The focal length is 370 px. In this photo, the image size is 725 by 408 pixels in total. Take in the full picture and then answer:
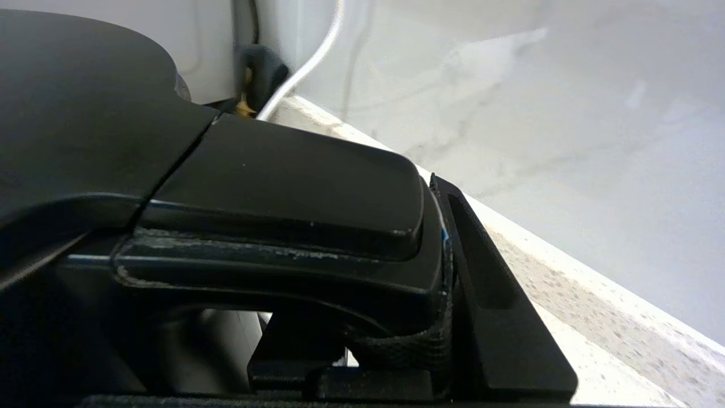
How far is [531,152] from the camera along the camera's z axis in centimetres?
27.3

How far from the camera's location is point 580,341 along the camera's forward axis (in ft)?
0.90

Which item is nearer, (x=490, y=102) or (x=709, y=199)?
(x=709, y=199)

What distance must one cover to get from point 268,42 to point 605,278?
430 mm

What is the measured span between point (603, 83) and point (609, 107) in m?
0.01

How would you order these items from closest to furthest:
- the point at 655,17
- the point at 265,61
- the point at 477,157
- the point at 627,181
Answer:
the point at 655,17, the point at 627,181, the point at 477,157, the point at 265,61

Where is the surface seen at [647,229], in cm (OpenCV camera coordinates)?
(18.8, 1.6, 23.8)

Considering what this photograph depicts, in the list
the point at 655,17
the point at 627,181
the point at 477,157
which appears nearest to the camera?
the point at 655,17

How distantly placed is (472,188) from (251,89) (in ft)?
0.96

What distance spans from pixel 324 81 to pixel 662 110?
0.974ft

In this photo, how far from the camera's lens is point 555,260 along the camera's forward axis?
0.28 m

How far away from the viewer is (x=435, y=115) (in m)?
0.32

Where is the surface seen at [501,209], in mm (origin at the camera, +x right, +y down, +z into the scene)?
(118, 3, 309)

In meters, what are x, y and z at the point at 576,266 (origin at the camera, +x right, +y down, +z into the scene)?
(0.163, 0.046, 0.277)

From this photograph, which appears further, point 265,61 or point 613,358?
point 265,61

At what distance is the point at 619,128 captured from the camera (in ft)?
0.74

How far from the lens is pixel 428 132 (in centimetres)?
33.2

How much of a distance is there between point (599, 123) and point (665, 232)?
0.08 meters

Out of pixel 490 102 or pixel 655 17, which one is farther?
pixel 490 102

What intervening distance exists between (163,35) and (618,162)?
0.42 metres

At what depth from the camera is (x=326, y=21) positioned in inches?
14.55

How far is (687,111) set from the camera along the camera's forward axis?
0.657ft

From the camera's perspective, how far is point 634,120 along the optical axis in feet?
0.72
